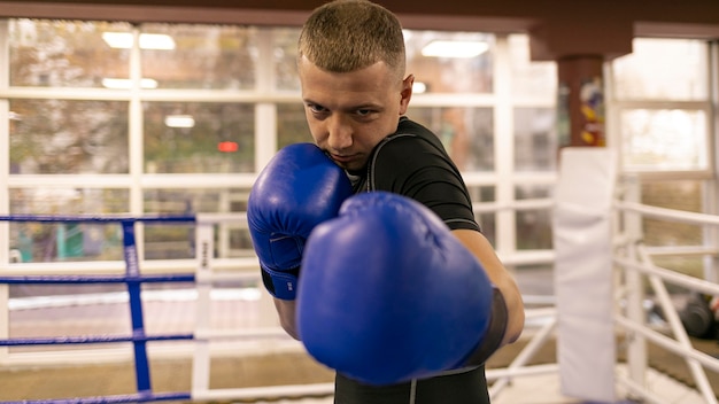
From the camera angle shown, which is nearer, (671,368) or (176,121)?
(671,368)

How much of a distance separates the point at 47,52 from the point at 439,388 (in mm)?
4235

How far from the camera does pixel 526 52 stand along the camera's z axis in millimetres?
4996

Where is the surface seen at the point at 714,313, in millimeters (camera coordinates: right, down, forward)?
(2513, 792, 4469)

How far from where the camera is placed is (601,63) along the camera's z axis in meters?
4.40

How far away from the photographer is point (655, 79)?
5.20 meters

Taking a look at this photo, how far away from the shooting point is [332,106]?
777mm

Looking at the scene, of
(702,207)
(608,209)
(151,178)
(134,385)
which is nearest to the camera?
(608,209)

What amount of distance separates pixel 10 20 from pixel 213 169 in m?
1.62

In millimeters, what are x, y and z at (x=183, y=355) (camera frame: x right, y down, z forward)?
(-1221, 1062, 4379)

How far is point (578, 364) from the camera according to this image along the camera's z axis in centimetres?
275

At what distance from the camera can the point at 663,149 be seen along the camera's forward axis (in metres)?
5.14

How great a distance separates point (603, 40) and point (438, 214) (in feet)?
13.5

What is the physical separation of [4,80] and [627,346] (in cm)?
402

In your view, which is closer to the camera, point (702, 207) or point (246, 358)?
point (246, 358)

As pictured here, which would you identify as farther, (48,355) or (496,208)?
(48,355)

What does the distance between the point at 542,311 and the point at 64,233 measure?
3.25 meters

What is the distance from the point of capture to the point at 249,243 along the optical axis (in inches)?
186

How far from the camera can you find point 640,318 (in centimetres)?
284

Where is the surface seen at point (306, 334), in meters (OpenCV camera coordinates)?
(-0.05, 0.12, 0.57)

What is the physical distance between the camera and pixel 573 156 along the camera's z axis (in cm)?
281

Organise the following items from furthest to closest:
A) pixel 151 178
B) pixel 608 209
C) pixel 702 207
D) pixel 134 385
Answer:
pixel 702 207, pixel 151 178, pixel 134 385, pixel 608 209

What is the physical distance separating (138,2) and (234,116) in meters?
1.03
